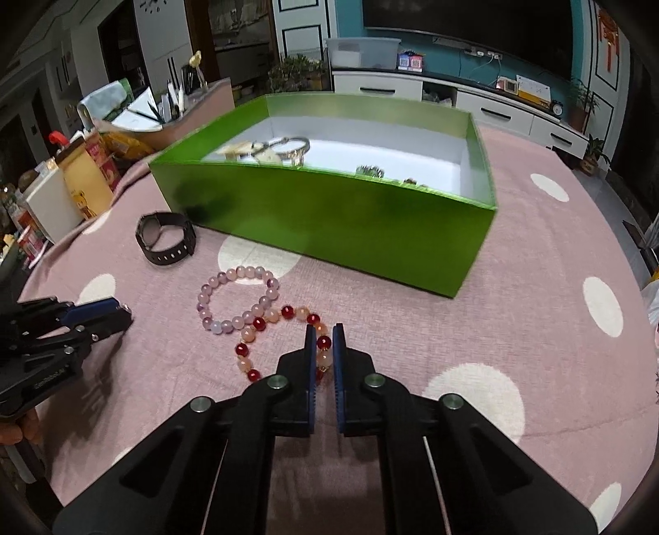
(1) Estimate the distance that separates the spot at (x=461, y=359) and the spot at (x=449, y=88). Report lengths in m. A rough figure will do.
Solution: 1.85 m.
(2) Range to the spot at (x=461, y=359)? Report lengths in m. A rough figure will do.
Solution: 0.13 m.
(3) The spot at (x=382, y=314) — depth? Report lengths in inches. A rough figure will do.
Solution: 6 in.
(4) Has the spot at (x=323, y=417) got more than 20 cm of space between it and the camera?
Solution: Nope.
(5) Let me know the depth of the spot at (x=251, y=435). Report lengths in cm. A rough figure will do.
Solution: 5 cm.
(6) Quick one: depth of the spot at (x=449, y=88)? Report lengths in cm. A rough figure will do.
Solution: 125 cm.
